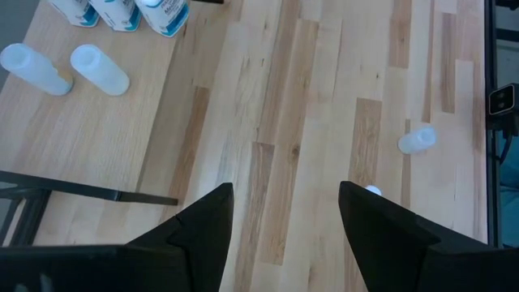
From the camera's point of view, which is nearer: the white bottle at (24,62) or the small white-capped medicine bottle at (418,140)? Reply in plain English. Should be the white bottle.
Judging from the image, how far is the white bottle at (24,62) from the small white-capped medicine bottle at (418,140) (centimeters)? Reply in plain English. Roughly 50.8 cm in a straight line.
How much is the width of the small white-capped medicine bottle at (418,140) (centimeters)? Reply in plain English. Around 3.2 cm across.
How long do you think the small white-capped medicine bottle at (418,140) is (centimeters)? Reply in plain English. It comes to about 6.2 cm.
